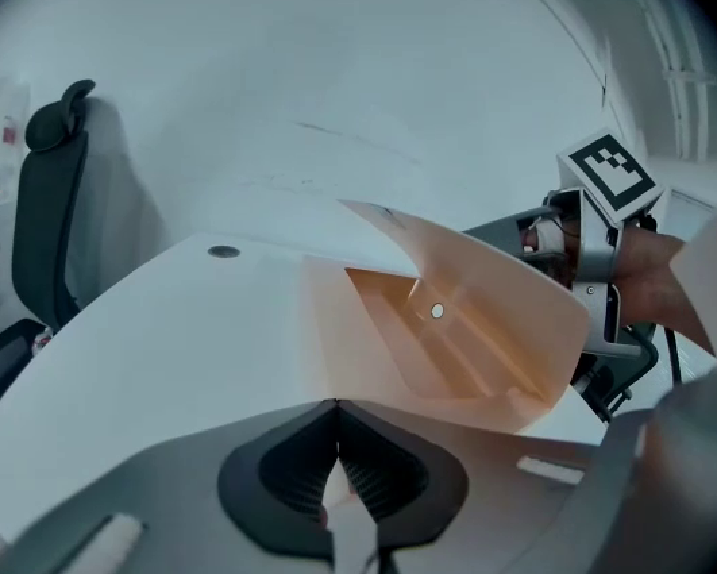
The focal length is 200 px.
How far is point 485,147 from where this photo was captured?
51.8 centimetres

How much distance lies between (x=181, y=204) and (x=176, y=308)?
386 millimetres

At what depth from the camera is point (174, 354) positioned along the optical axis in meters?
0.14

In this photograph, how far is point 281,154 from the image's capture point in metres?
0.42

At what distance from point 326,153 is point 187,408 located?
0.54 meters

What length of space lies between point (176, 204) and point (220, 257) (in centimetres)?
25.5

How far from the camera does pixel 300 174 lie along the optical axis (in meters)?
0.45

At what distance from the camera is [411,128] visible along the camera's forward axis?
0.46 metres

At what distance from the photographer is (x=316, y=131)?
0.42 m

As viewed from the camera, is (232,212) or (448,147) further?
(448,147)

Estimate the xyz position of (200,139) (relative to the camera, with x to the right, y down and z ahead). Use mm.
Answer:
(-362, -362, 346)

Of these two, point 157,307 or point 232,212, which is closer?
point 157,307

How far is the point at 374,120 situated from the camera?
432 mm

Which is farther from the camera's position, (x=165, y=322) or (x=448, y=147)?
(x=448, y=147)

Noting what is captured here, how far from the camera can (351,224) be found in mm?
536

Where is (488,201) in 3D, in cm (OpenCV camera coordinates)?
(42.7, -28.2, 60.0)

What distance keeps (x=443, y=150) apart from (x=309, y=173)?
0.37 metres
